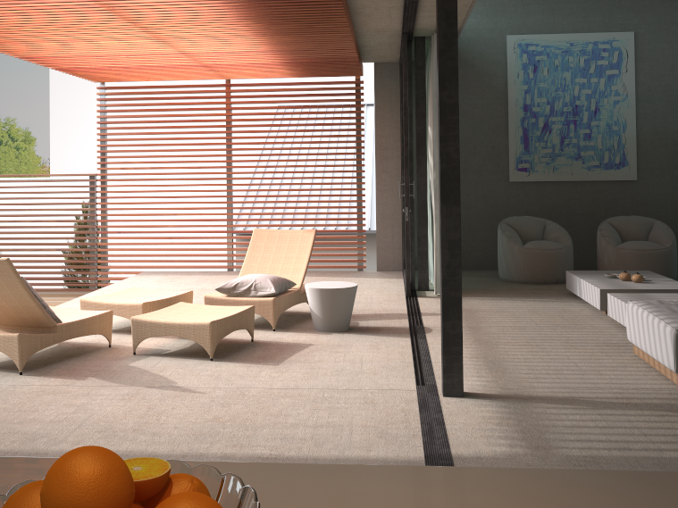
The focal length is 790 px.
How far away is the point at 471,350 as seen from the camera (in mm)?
6174

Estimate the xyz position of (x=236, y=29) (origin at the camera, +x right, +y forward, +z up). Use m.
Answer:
(-0.99, 7.41, 2.16)

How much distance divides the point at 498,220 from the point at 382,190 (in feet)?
5.44

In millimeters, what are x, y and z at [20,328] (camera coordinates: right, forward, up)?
(-2400, 5998, -556)

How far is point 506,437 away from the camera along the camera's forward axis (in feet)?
13.8

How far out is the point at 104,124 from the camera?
11465 mm

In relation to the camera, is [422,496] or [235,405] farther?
[235,405]

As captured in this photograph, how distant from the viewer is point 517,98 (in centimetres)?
1092

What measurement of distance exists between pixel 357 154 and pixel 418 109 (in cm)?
228

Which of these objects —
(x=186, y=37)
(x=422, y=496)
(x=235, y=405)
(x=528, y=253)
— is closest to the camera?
(x=422, y=496)

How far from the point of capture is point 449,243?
4.82 meters

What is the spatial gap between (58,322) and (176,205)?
13.0 m

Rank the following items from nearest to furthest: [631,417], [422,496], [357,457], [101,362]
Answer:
[422,496] → [357,457] → [631,417] → [101,362]

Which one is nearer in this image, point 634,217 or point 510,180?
point 634,217

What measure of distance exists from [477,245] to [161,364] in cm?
631

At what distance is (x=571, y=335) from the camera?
672 cm

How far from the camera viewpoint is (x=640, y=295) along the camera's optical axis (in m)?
7.15

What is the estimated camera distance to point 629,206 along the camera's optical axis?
1100 centimetres

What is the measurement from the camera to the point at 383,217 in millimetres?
11236

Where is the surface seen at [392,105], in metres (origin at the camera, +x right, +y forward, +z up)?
(0.76, 11.07, 2.10)

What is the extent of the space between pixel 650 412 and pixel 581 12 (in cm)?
765

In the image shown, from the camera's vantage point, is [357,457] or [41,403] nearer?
[357,457]

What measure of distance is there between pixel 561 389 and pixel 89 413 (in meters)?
2.85
